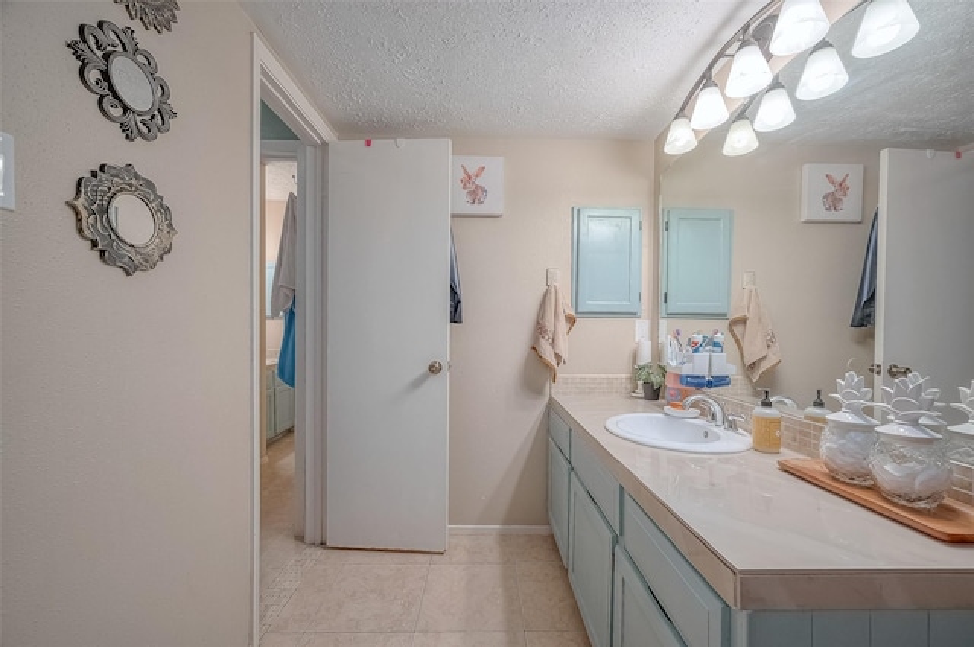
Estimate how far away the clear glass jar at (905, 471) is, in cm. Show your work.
Edge pixels: (911, 425), (911, 508)
True size ≈ 16.7 cm
Apparent size = 508 - 425 = 83 px
Focal length ≈ 340 px
Distance from the camera = focal length × true size / apparent size = 340 × 16.7 / 83 = 68.4 cm
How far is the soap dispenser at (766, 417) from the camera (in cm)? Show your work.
Edge pixels: (766, 389), (766, 453)
True size ≈ 20.2 cm
Apparent size = 453 - 389 = 64 px
Distance from the camera = focal length × true size / apparent size = 340 × 20.2 / 64 = 107.3 cm
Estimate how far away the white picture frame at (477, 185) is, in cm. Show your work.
Edge pixels: (477, 156), (477, 216)
True size ≈ 34.0 cm
Apparent size = 216 - 156 = 60 px
Distance from the camera = focal length × true size / apparent size = 340 × 34.0 / 60 = 192.7 cm
